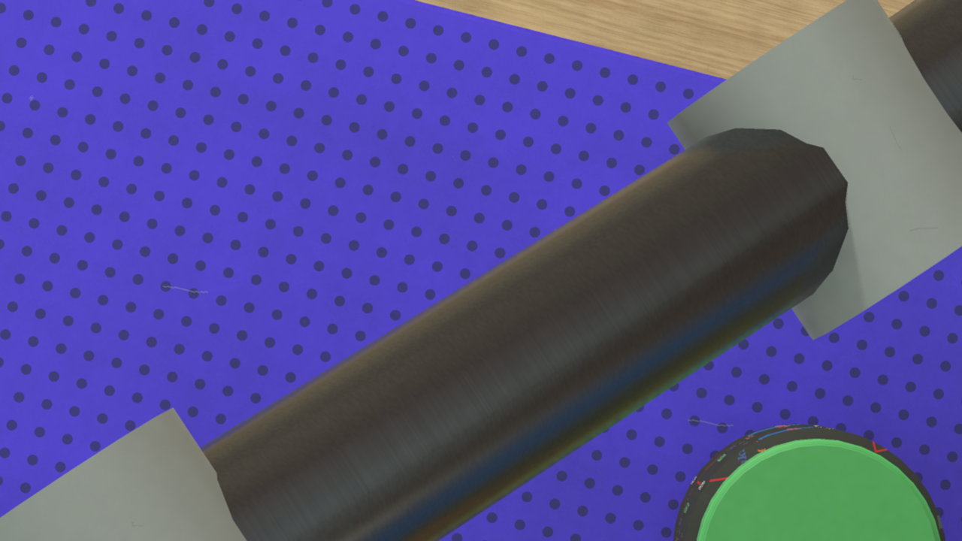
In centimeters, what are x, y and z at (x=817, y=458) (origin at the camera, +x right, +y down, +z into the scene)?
(11.2, 6.3, 133.4)

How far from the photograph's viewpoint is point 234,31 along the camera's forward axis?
144.6 cm

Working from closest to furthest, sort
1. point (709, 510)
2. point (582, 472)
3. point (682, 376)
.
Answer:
point (682, 376), point (709, 510), point (582, 472)

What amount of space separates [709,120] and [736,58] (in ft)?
4.383

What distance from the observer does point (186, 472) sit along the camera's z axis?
0.933 m

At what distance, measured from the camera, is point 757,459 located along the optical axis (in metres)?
1.335

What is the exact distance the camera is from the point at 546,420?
0.992m

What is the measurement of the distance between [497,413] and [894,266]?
0.429 feet

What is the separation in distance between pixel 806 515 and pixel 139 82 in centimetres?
29.8

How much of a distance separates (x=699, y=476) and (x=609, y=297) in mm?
419

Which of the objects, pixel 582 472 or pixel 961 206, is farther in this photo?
pixel 582 472

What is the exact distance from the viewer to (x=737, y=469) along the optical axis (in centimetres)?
134.1

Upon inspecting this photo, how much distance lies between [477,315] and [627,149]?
457 millimetres

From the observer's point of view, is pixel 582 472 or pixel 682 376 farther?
pixel 582 472

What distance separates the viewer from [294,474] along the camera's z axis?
0.951 meters

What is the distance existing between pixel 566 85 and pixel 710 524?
19.4cm

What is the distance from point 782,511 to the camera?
4.374 ft

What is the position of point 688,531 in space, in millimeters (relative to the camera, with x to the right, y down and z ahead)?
(70, 88, 1352)

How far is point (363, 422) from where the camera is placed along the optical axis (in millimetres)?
965

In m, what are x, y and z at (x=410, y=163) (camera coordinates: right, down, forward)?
(-0.025, -0.039, 1.445)

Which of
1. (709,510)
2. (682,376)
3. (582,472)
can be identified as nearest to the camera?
(682,376)

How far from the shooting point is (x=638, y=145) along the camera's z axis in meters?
1.444
